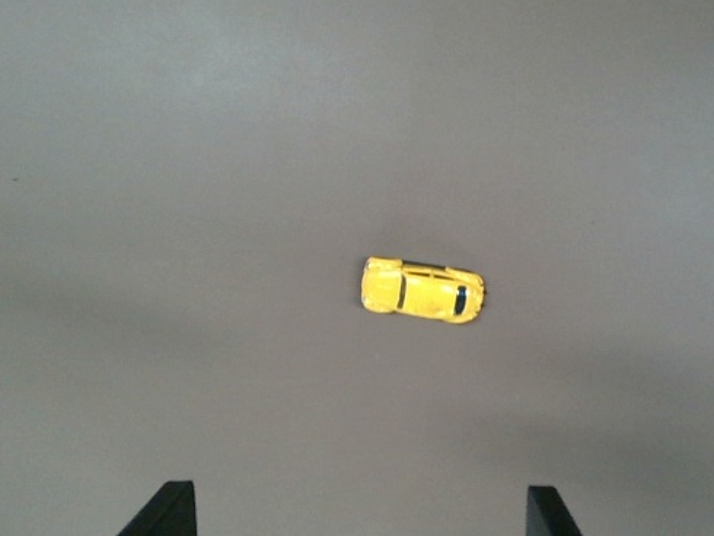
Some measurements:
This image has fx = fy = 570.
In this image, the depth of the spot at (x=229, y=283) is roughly 52.8 cm.
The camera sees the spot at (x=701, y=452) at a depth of 48.1 cm.
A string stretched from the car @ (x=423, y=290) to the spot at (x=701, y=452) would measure 29.9 cm.
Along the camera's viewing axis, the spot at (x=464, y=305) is 46.5 cm out.
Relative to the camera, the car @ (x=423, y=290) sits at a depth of 46.6 cm.
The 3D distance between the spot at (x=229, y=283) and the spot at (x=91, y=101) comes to 20.0 cm.
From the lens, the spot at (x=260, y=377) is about 53.8 cm away.
